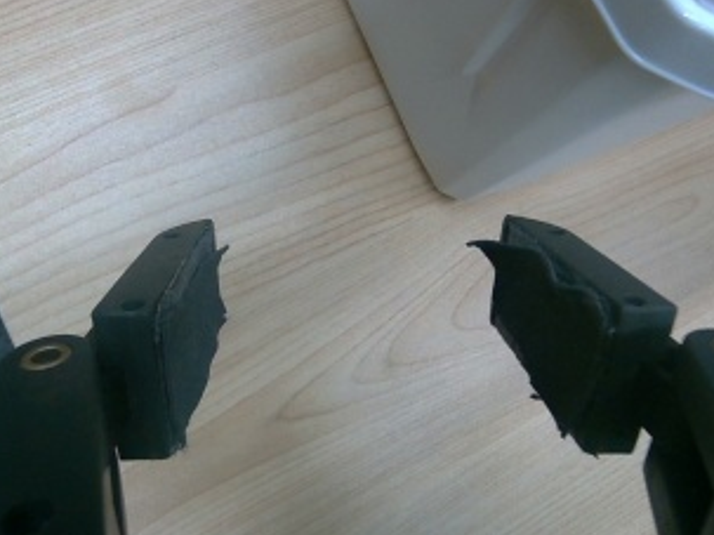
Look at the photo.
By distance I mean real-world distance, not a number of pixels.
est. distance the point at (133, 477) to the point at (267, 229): 10.2 centimeters
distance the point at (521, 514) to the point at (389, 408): 6.6 centimeters
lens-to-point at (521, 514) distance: 20.2 centimeters
